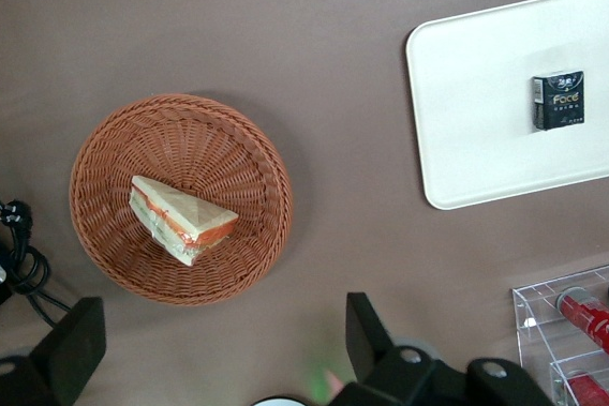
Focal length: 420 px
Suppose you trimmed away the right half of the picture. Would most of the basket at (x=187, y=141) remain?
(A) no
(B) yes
(B)
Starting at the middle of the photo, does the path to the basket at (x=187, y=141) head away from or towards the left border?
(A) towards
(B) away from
(A)
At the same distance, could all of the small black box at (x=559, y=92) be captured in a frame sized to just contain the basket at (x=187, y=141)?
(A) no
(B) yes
(B)
